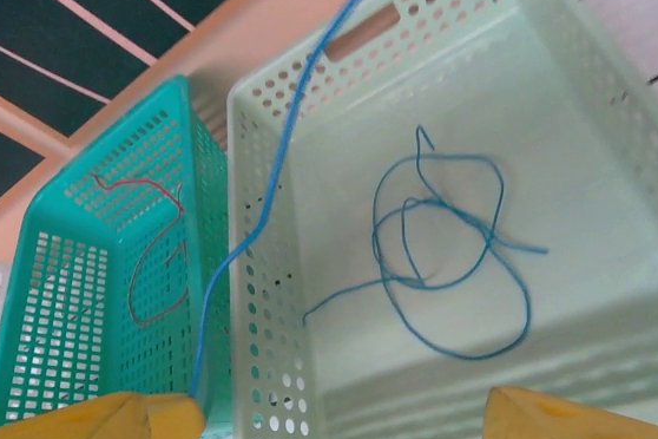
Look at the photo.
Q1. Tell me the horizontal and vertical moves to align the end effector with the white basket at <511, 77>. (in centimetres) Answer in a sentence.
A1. You'd go 15.3 cm to the right and 2.8 cm up.

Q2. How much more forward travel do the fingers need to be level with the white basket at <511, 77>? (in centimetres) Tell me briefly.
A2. Something like 30.2 cm.

